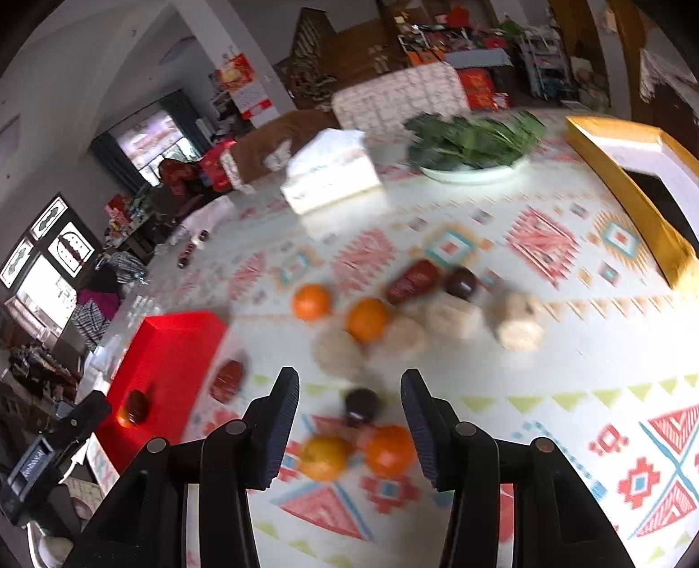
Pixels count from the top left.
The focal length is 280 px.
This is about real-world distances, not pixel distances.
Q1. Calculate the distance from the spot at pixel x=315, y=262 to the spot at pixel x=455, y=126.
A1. It comes to 259 millimeters.

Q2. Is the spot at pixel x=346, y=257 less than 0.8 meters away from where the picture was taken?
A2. Yes

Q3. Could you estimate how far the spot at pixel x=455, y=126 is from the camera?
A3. 305 millimeters from the camera.

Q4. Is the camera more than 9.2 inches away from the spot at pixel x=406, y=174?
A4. Yes

